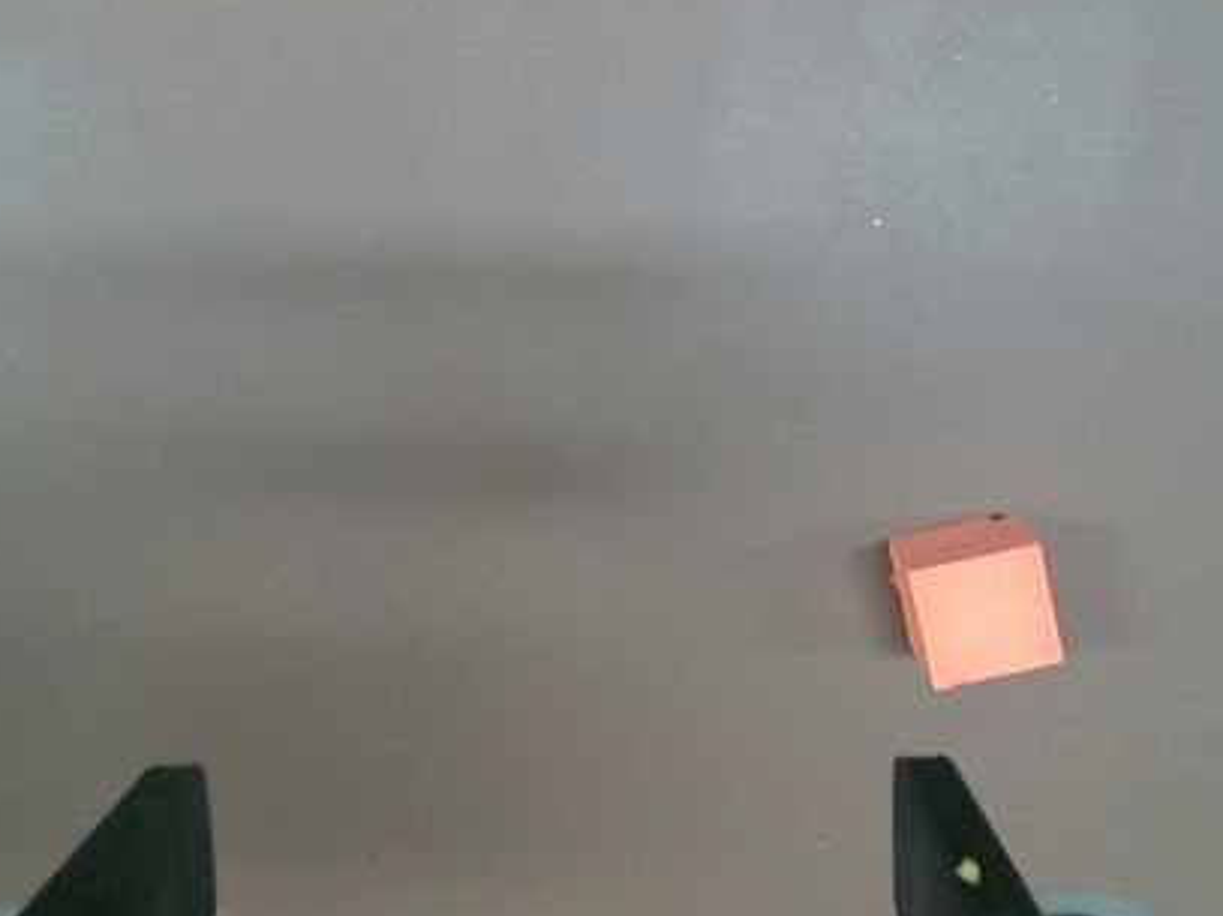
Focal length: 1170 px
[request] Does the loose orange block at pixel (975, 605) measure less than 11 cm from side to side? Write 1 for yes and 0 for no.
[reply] 1
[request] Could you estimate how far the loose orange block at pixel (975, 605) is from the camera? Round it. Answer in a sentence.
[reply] From the viewpoint of this photo, the loose orange block at pixel (975, 605) is 53 cm away.
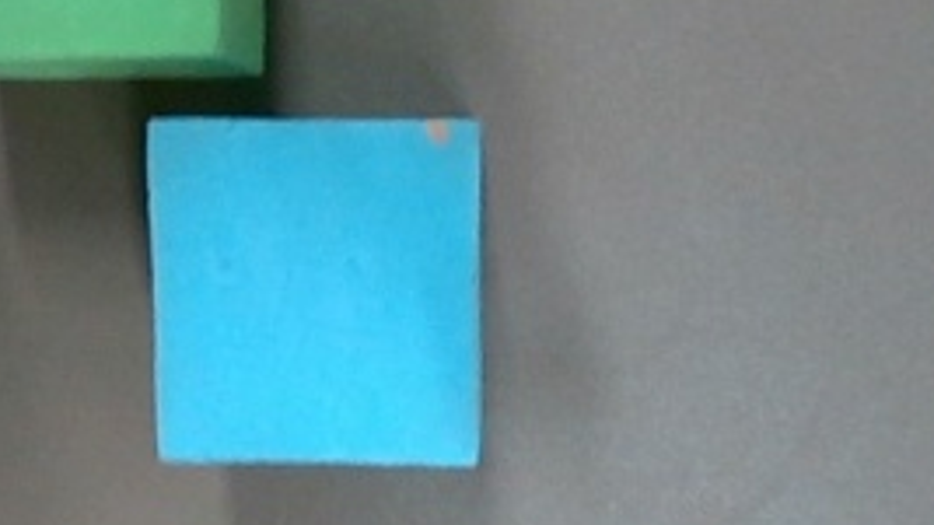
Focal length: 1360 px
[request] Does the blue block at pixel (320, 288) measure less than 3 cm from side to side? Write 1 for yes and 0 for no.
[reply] 0
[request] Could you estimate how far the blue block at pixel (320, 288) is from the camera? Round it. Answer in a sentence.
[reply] From the viewpoint of this photo, the blue block at pixel (320, 288) is 24 cm away.
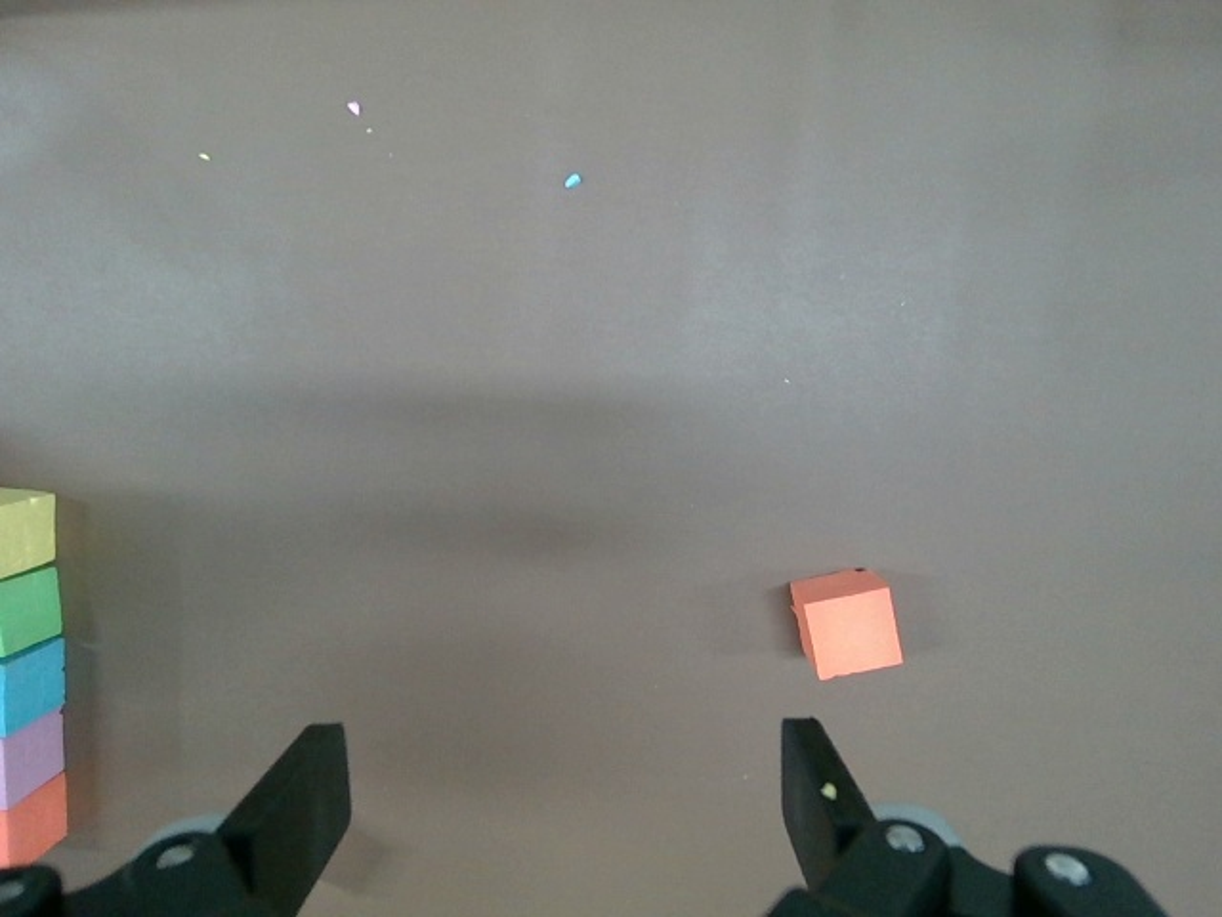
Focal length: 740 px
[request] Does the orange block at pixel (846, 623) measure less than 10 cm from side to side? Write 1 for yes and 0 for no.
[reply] 1
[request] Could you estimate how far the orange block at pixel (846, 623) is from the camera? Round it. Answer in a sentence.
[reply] From the viewpoint of this photo, the orange block at pixel (846, 623) is 53 cm away.
